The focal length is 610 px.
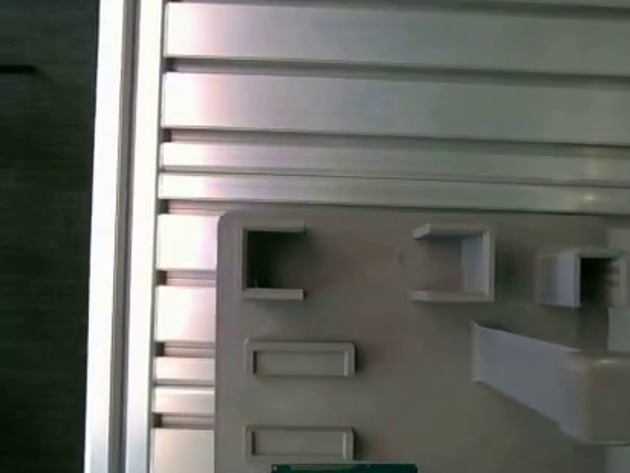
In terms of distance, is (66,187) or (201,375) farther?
(66,187)

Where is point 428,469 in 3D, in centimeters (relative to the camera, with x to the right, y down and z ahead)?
(6.3, 12.8, 32.7)

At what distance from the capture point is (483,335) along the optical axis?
12.65 inches

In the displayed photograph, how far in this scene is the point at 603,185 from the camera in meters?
0.348

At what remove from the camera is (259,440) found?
1.039 ft

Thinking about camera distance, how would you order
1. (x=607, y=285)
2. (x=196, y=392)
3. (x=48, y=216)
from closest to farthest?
1. (x=607, y=285)
2. (x=196, y=392)
3. (x=48, y=216)

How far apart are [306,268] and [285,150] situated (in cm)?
6.8

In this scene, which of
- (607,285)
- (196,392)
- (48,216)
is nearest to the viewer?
(607,285)

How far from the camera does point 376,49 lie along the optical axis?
1.142 ft

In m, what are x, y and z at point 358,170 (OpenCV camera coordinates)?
(0.024, -0.037, 0.344)

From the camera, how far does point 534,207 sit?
0.345 meters

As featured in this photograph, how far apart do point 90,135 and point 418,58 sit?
0.985 meters

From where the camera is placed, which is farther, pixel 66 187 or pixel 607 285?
pixel 66 187

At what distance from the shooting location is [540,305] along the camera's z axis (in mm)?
335

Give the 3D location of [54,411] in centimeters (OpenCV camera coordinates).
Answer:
(-50.6, 33.8, 114.6)

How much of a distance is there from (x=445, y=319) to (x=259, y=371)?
106 mm

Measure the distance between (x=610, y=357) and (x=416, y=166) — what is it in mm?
173

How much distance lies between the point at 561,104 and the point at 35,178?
3.552ft

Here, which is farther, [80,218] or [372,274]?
[80,218]

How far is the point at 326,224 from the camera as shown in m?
0.335

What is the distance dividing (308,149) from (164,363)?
0.474 feet

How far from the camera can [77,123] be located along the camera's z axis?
47.01 inches

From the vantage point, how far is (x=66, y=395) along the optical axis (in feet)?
3.769
